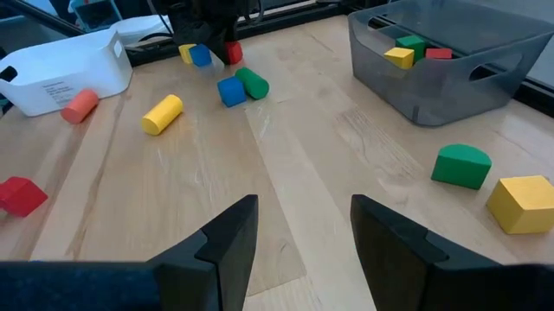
Looking at this image, which object is farther from the gripper's fingertips: the green block seen at (462, 164) or the blue cube seen at (229, 85)?
the blue cube
Which side of the jaws is the green cylinder on in the picture, left or right?
left
Which side of the jaws is the yellow cube seen at (520, 203) on in the picture, left or right?
right
Seen from the camera, does the blue cube seen at (229, 85) have to move closer or farther to get over to the yellow cube seen at (520, 203)?
closer
